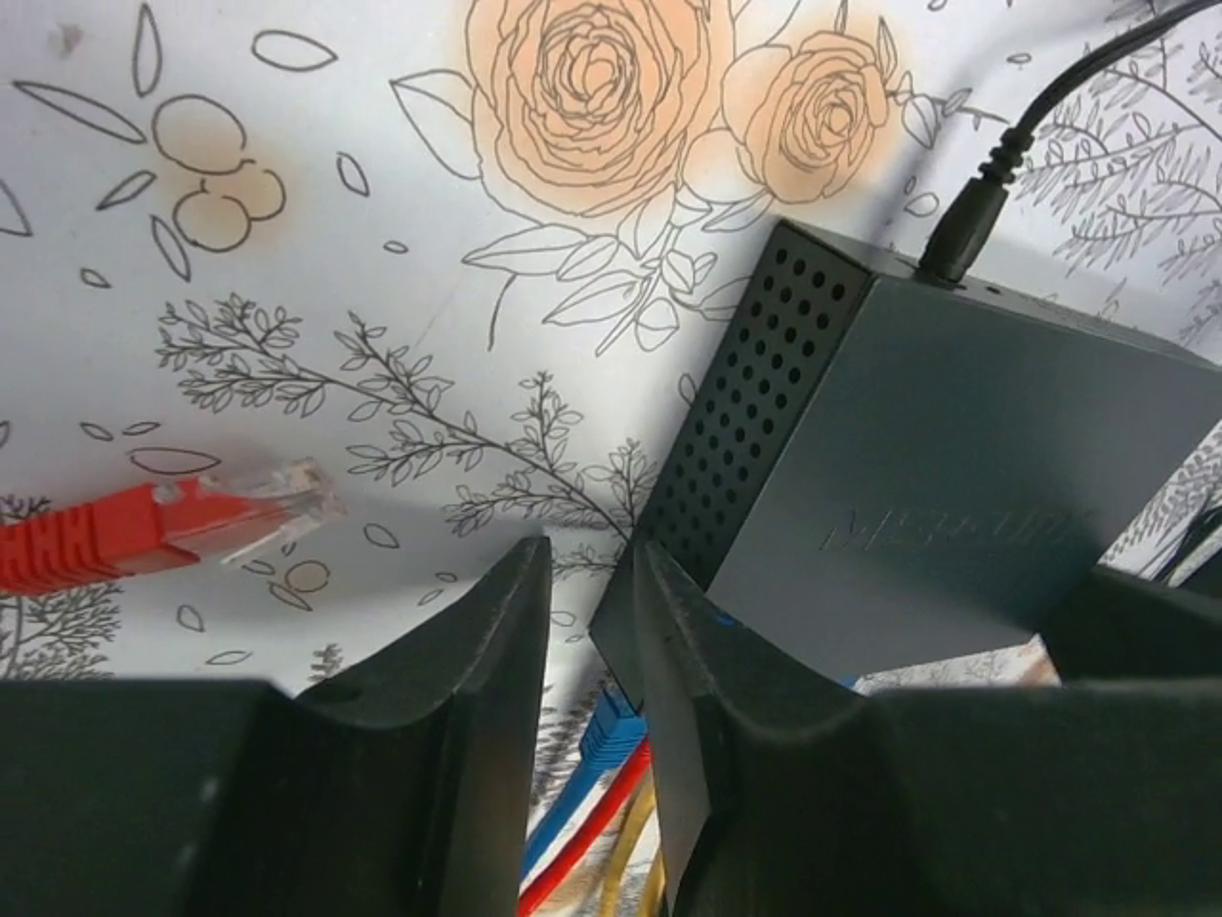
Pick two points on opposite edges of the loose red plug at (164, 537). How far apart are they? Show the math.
Real size ≈ 1.2 cm
Edges: (155, 482), (170, 568)
Size in the image = √((170 − 155)² + (568 − 482)²) = 87 px
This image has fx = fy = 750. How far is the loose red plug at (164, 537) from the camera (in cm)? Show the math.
Distance = focal length × real size ÷ size in the image = 750 × 1.2 ÷ 87 = 10.3 cm
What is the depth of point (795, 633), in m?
0.170
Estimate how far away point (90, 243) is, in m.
0.086
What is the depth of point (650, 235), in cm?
11.9
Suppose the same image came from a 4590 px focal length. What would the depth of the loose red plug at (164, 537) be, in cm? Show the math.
Distance = focal length × real size ÷ size in the image = 4590 × 1.2 ÷ 87 = 63.3 cm
